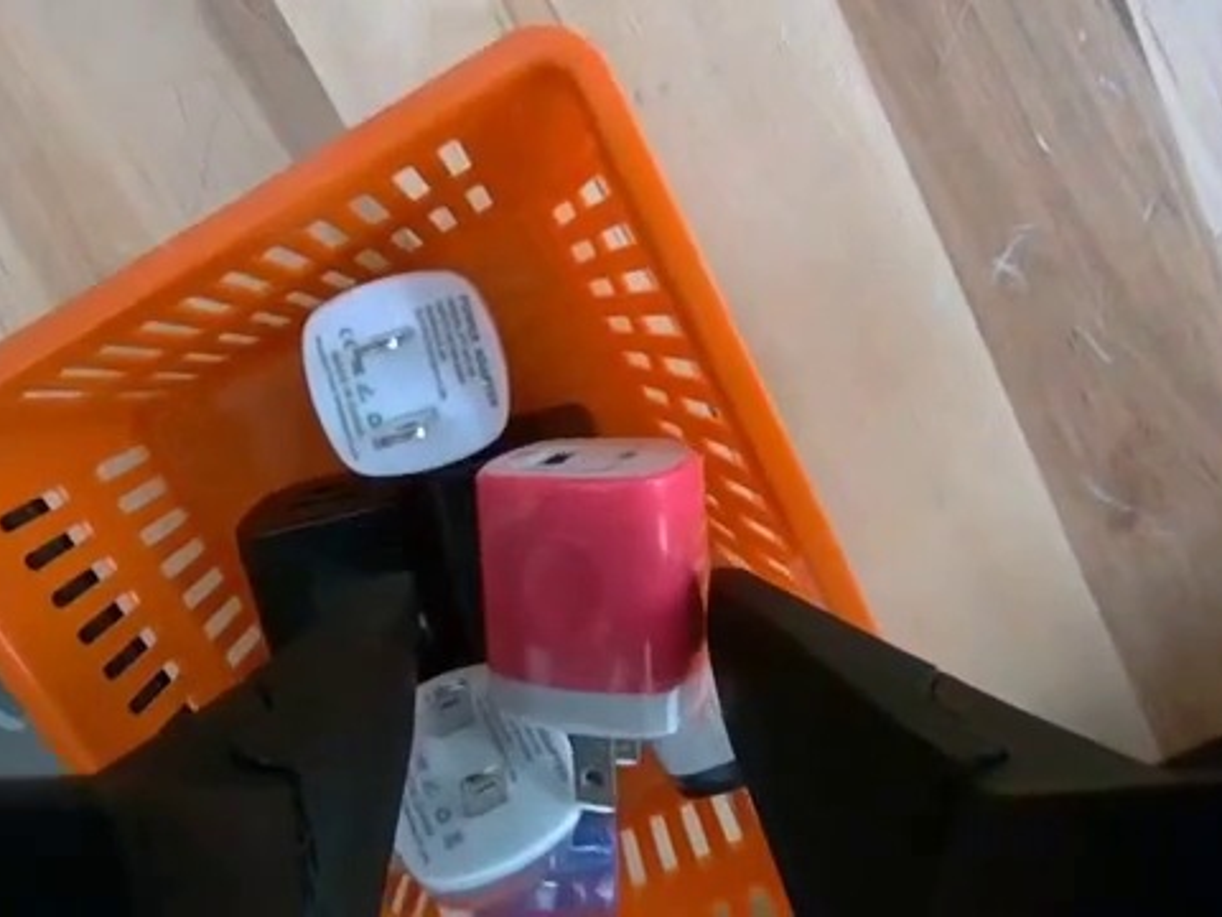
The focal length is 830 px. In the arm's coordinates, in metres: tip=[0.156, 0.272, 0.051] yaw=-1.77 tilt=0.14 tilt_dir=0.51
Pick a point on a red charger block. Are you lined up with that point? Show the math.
Red charger block: pixel (591, 582)
Going straight down, the gripper lands at: (584, 602)
Error right in the picture ≈ 0.000 m
Error up in the picture ≈ 0.006 m
Picture right, in the arm's axes = (cos(yaw), sin(yaw)) = (cos(-1.77), sin(-1.77)) = (-0.198, -0.980)
Picture up, in the arm's axes = (-sin(yaw), cos(yaw)) = (0.980, -0.198)
Move = error right × picture right + error up × picture up = 0.000 × (-0.198, -0.980) + 0.006 × (0.980, -0.198) = (0.006, -0.001) m
Goal = tip + move = (0.156, 0.272) + (0.006, -0.001) = (0.162, 0.271) m
Length of the move = √(0.006² + (-0.001)²) = 0.006 m
Lined up (within 0.02 m)? 0.006 < 0.02, so yes
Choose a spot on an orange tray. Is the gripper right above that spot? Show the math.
Orange tray: pixel (1, 459)
Going straight down, the gripper lands at: (584, 602)
Error right in the picture ≈ -0.092 m
Error up in the picture ≈ 0.014 m
Picture right, in the arm's axes = (cos(yaw), sin(yaw)) = (cos(-1.77), sin(-1.77)) = (-0.198, -0.980)
Picture up, in the arm's axes = (-sin(yaw), cos(yaw)) = (0.980, -0.198)
Move = error right × picture right + error up × picture up = -0.092 × (-0.198, -0.980) + 0.014 × (0.980, -0.198) = (0.032, 0.087) m
Goal = tip + move = (0.156, 0.272) + (0.032, 0.087) = (0.188, 0.359) m
Length of the move = √(0.032² + 0.087²) = 0.093 m
Lined up (within 0.02 m)? 0.093 ≥ 0.02, so no
